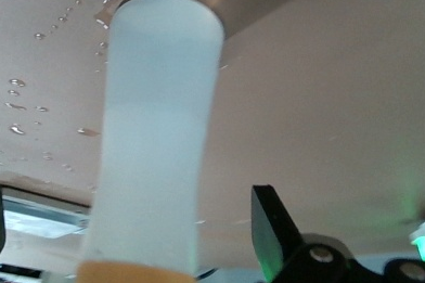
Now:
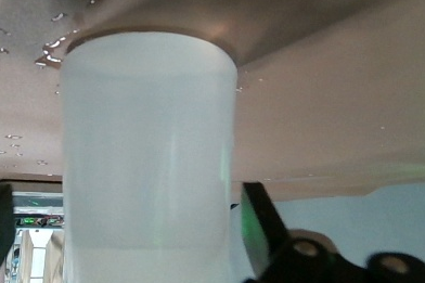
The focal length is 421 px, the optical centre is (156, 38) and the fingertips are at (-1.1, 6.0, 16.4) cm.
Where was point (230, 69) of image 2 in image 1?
[218, 39]
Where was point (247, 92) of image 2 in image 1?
[228, 70]
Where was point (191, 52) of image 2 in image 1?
[197, 18]
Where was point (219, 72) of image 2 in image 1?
[211, 40]
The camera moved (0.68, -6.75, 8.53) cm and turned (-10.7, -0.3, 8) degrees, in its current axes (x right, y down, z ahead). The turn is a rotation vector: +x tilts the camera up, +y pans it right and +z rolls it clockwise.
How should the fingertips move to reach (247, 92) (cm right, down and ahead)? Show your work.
In image 1: (228, 70)
Lens distortion: small
Corrected for the turn = (228, 70) rotated by (10.7, 0.3, -8) degrees = (229, -19)
Shift in y = -19 - 92 = -111 px
Pixels from centre = -19 - 38 = -57 px
Depth = (focal length * move down - pixels from centre * move ahead) / shift = (421 * (-6.75) - (-57) * 8.53) / (-111) = (-2841.75 - (-486.21)) / (-111) = -2355.54 / (-111) = 21.2 cm
Right of the camera = (x - centre x) * depth / focal length = (247 - 156) * 21.2 / 421 = 4.6 cm
Down from the camera = (y - centre y) * depth / focal length = (92 - 38) * 21.2 / 421 = 2.7 cm
From the fingertips = (right, down, depth) - fingertips = (4.6, 2.7, 21.2) - (-1.1, 6.0, 16.4) = (5.7, -3.3, 4.8) cm
Would closing now pinch that exact spot? no
